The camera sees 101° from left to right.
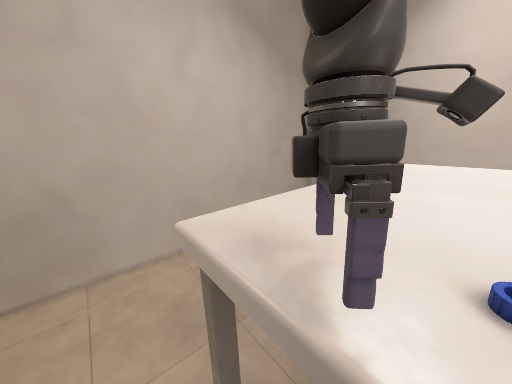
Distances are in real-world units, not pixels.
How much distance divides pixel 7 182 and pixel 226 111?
4.652ft

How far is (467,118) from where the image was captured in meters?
0.148

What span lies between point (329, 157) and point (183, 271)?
1.585 meters

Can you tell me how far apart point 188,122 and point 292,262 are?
1607 mm

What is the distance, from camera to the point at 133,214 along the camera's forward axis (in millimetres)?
1497

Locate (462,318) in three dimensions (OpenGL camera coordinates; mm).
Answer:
(171, -105, -175)

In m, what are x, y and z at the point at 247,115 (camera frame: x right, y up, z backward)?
(-0.079, 0.710, -1.958)

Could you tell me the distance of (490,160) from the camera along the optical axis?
1446 millimetres

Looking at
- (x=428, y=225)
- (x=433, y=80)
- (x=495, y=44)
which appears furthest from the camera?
(x=433, y=80)

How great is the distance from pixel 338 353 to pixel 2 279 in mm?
1783

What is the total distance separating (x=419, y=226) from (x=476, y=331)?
0.214 metres

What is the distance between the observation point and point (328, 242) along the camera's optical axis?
1.008ft

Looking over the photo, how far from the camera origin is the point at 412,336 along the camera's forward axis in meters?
0.162

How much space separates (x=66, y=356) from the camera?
3.055 ft

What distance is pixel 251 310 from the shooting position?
22.6 centimetres

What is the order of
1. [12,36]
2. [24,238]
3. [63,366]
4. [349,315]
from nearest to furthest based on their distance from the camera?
[349,315], [63,366], [12,36], [24,238]

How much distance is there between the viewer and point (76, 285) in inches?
53.48

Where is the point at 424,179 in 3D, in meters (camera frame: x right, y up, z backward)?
(0.540, 0.040, -0.677)

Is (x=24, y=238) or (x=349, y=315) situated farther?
(x=24, y=238)

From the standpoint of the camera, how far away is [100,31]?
1224mm

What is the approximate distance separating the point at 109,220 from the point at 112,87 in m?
0.848

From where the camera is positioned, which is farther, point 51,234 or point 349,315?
point 51,234
